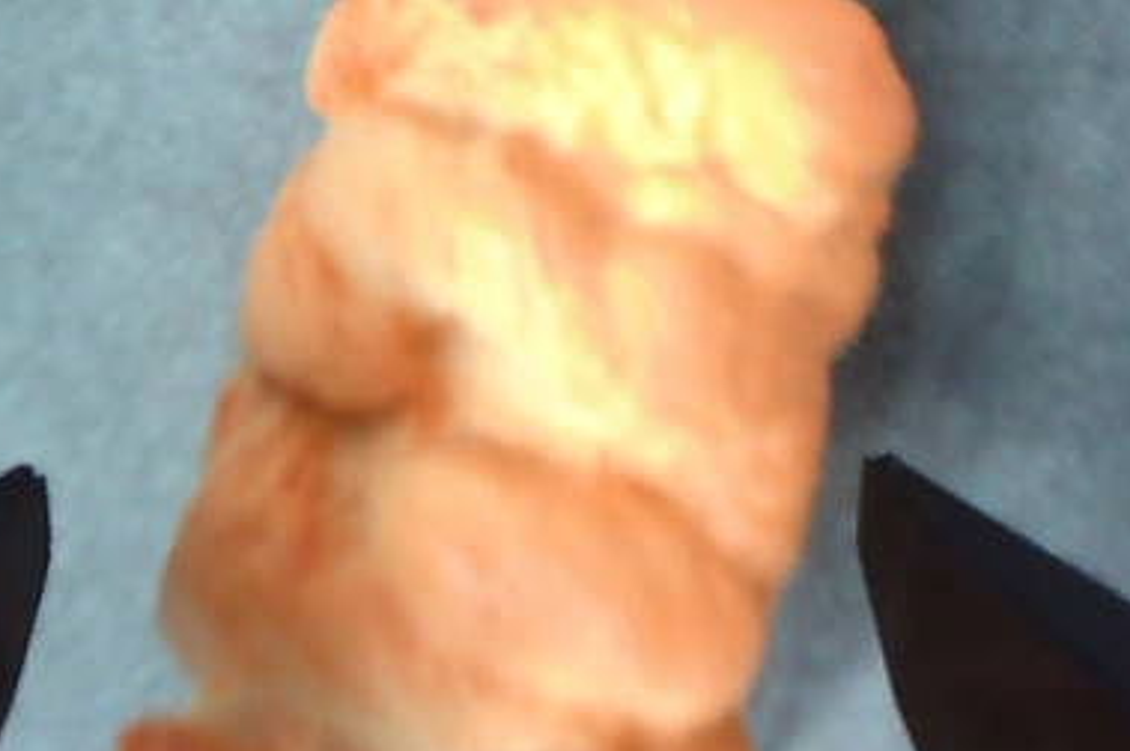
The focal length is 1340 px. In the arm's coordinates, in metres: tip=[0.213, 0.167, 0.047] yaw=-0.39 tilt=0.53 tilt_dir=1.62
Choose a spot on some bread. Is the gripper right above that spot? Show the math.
Bread: pixel (547, 368)
Where the gripper would land: (463, 506)
Error right in the picture ≈ 0.010 m
Error up in the picture ≈ 0.013 m
Picture right, in the arm's axes = (cos(yaw), sin(yaw)) = (cos(-0.39), sin(-0.39)) = (0.925, -0.380)
Picture up, in the arm's axes = (-sin(yaw), cos(yaw)) = (0.380, 0.925)
Move = error right × picture right + error up × picture up = 0.010 × (0.925, -0.380) + 0.013 × (0.380, 0.925) = (0.014, 0.008) m
Goal = tip + move = (0.213, 0.167) + (0.014, 0.008) = (0.227, 0.175) m
Distance to move = √(0.014² + 0.008²) = 0.016 m
Lined up (within 0.02 m)? 0.016 < 0.02, so yes
